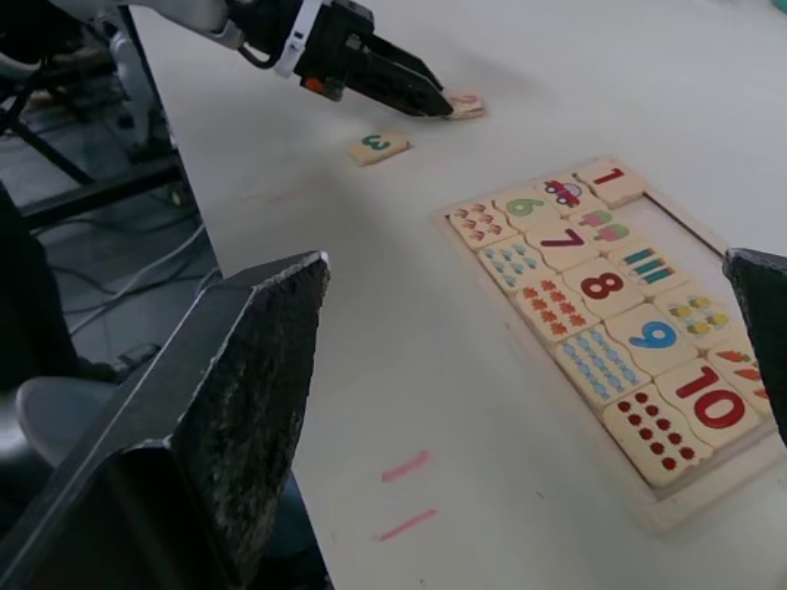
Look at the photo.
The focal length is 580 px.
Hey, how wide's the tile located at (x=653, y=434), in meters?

0.035m

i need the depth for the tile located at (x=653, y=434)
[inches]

8.8in

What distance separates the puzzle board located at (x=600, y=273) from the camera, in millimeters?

290mm

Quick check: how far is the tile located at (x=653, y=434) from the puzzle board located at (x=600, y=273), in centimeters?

8.9cm

